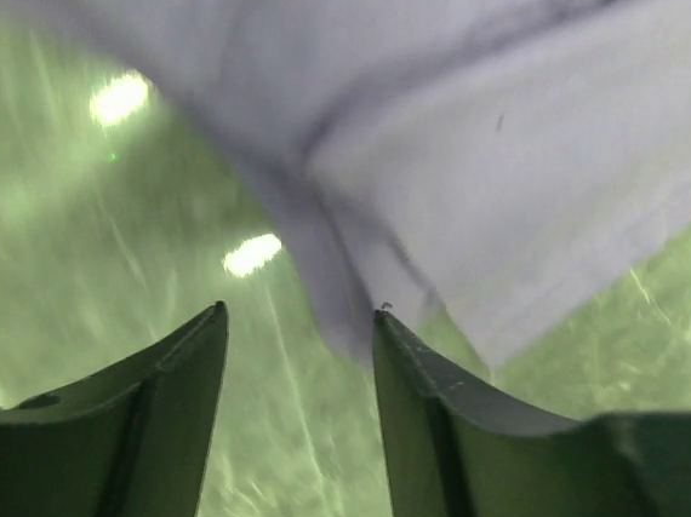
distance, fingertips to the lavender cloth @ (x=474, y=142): 0.108 meters
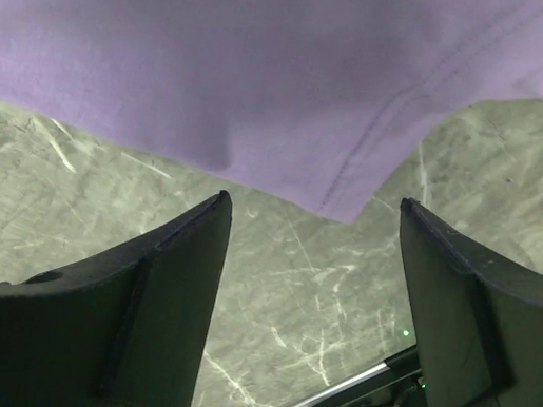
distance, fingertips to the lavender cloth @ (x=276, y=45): 0.057 meters
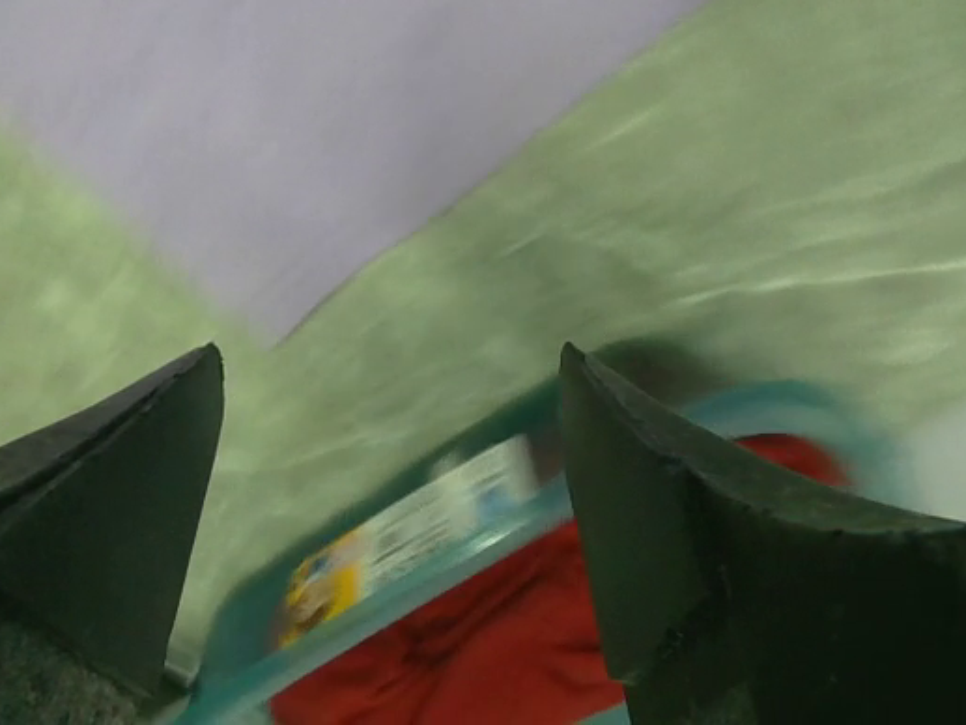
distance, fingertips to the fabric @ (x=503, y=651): 0.262 meters
